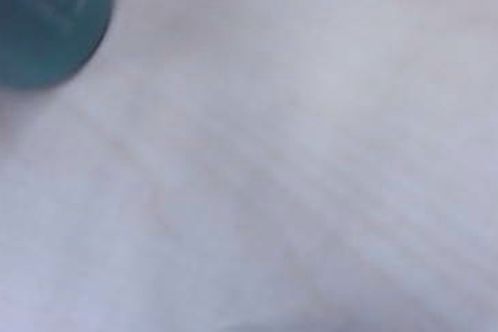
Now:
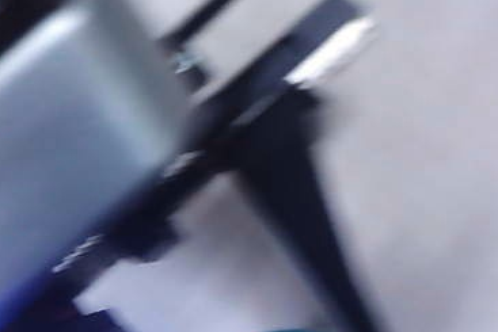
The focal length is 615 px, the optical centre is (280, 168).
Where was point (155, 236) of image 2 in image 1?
moved
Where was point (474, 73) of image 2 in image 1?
out of view
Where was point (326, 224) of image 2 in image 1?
moved
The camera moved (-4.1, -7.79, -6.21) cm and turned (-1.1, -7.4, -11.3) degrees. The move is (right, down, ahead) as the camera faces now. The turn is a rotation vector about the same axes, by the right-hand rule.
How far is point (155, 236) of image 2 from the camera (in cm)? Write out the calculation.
Match in image 1: it moved, so can't triangulate
Depth ≈ 16.5 cm
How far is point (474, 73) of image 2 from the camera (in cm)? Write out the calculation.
Match in image 1: out of view, so can't triangulate
Depth ≈ 22.6 cm
